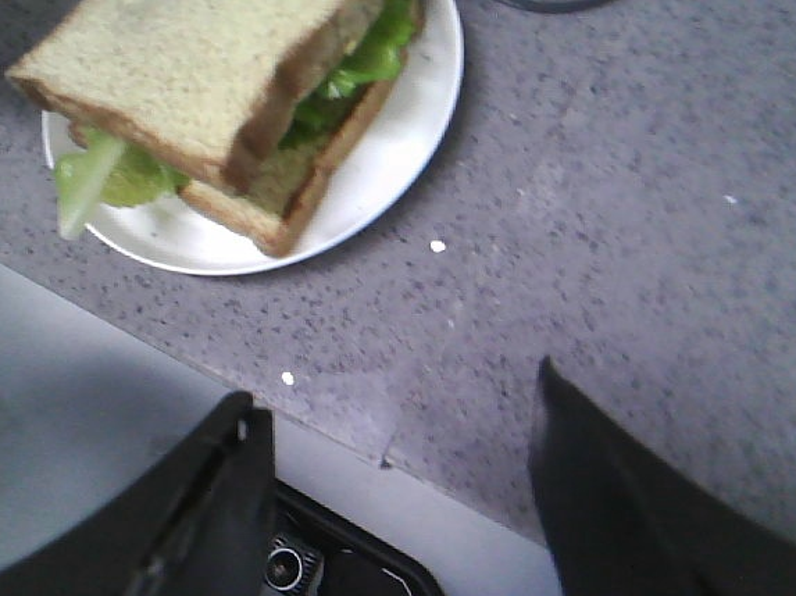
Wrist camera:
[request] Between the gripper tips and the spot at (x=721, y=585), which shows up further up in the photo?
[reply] The gripper tips are further up in the photo.
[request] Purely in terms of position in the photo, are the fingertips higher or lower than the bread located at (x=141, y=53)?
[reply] The fingertips are lower in the photo.
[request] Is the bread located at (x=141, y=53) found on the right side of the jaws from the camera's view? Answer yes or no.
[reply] no
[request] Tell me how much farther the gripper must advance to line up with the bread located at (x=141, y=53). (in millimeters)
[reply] Something like 158 mm.
